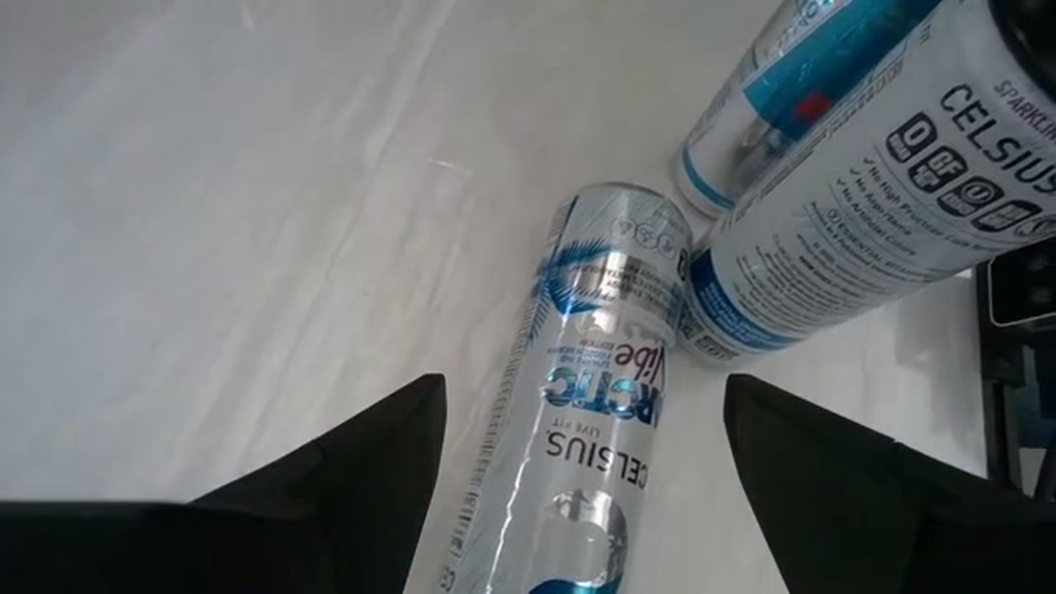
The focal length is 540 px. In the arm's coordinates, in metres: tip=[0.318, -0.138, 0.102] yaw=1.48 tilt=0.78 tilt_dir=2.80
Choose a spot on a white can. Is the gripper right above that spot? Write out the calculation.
White can: at (827, 38)
Where the gripper would land: (525, 436)
Offset right in the picture ≈ 0.095 m
Offset up in the picture ≈ 0.131 m
Picture right, in the arm's axes = (cos(yaw), sin(yaw)) = (cos(1.48), sin(1.48)) = (0.091, 0.996)
Picture up, in the arm's axes = (-sin(yaw), cos(yaw)) = (-0.996, 0.091)
Move = offset right · picture right + offset up · picture up = 0.095 · (0.091, 0.996) + 0.131 · (-0.996, 0.091) = (-0.122, 0.107) m
Goal = tip + move = (0.318, -0.138) + (-0.122, 0.107) = (0.196, -0.031) m
Distance to move = √((-0.122)² + 0.107²) = 0.162 m
Lined up (within 0.02 m)? 0.162 ≥ 0.02, so no
